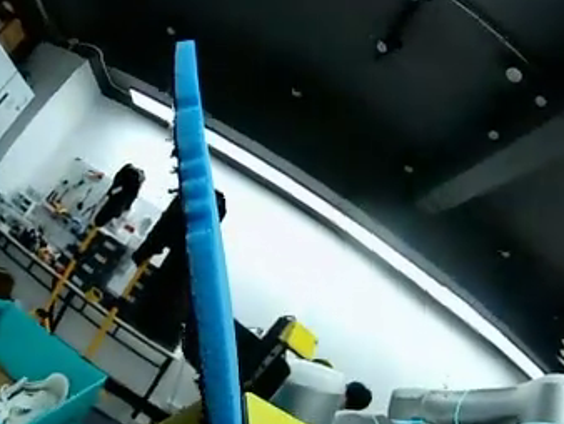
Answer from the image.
Input: What's the distance from my viewpoint to pixel 87,284 (m)?
Output: 2.49 m
Input: What's the distance from my viewpoint to pixel 119,189 (m)?
Output: 2.48 m
Input: What's the distance from my viewpoint to pixel 99,261 (m)?
Output: 2.53 m
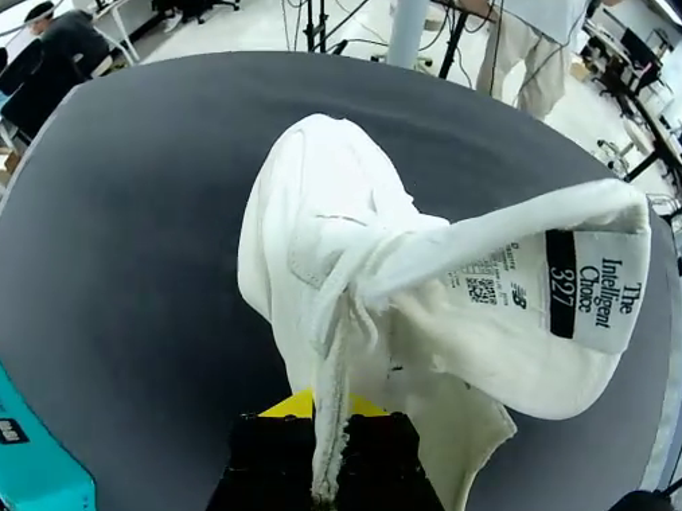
Input: What's the distance from my viewpoint to pixel 164,156 (m)?
Output: 0.30 m
Input: What's the distance from my viewpoint to pixel 424,92 (m)?
Output: 0.35 m
Input: What's the distance from my viewpoint to pixel 288,385 (m)?
Output: 0.22 m
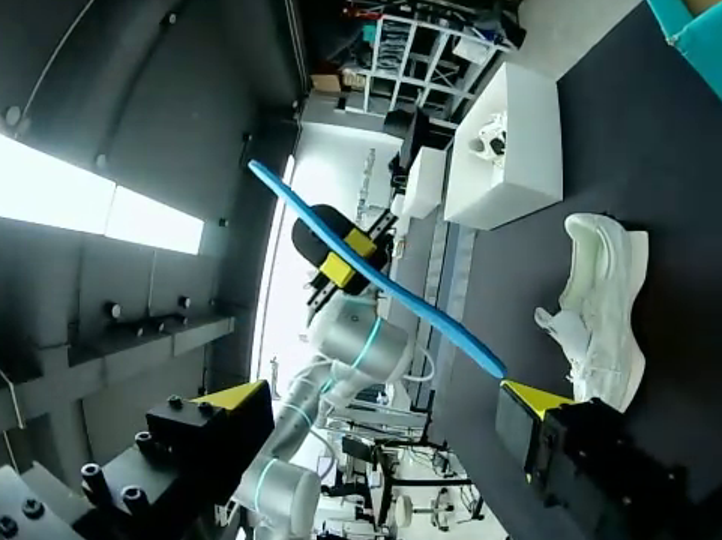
Input: What's the distance from my viewpoint to pixel 173,120 (m)?
Output: 2.67 m
Input: What's the distance from my viewpoint to pixel 233,48 (m)?
Output: 3.15 m
Input: What's the distance from my viewpoint to pixel 469,525 (m)?
Output: 1.70 m
